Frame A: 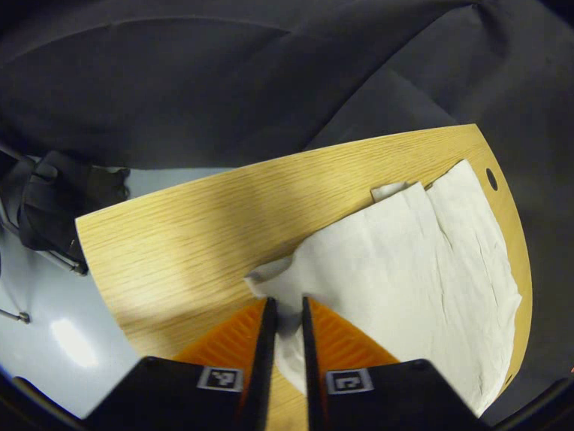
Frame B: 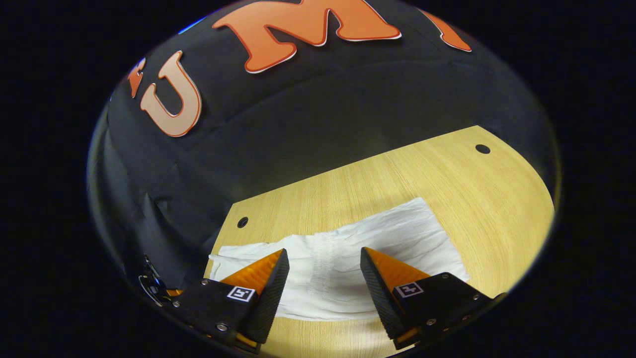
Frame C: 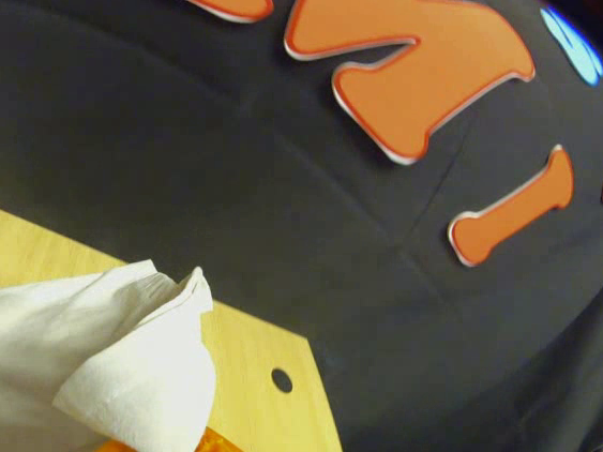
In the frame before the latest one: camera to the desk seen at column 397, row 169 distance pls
Approximately 40.3 cm.
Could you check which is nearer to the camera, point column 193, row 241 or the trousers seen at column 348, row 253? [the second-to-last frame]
The trousers seen at column 348, row 253, I think.
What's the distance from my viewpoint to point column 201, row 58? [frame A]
It's about 31.4 cm away.
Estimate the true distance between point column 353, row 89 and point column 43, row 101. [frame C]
Best guess: 30.9 cm.
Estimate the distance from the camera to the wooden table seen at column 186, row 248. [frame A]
Maybe 12.7 cm.
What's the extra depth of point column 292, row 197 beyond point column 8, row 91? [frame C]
It's 17.4 cm deeper.
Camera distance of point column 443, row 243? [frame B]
It's 18.4 cm away.
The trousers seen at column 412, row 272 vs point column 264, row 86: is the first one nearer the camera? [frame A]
yep
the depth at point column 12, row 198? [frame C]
Point column 12, row 198 sits about 33.0 cm away.
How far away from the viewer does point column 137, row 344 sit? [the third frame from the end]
About 10.2 cm from the camera.
